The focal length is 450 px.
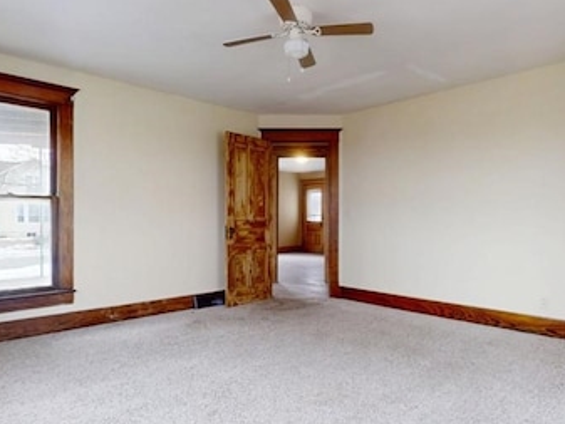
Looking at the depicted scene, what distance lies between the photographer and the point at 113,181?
16.2 feet

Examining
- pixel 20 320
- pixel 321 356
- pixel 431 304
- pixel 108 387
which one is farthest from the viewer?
pixel 431 304

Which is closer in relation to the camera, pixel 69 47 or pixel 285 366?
pixel 285 366

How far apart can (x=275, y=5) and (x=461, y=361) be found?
283 cm

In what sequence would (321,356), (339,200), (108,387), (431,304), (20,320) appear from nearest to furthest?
1. (108,387)
2. (321,356)
3. (20,320)
4. (431,304)
5. (339,200)

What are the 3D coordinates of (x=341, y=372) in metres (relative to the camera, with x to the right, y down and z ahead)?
(0.42, 1.14, 3.14)

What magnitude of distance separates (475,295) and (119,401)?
364 centimetres

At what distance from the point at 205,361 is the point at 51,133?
2.81 meters

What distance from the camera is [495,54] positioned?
153 inches

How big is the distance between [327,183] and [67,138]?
3285 millimetres

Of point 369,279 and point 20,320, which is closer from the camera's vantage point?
point 20,320

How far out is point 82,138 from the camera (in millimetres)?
4720

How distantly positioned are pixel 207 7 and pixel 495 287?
3.76m

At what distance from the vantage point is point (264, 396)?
2749 mm

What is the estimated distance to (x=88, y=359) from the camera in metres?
3.55

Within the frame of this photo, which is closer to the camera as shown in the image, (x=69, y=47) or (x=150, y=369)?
(x=150, y=369)

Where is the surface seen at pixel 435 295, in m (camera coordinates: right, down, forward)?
(1.76, 0.97, 5.09)

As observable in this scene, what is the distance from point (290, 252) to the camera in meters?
13.2

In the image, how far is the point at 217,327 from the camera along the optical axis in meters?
4.55

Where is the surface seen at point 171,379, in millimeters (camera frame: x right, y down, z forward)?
(-737, 1133, 3065)

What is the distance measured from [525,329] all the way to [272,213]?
3377mm

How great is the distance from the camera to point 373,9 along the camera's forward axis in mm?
3094

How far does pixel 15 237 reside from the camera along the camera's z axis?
443cm
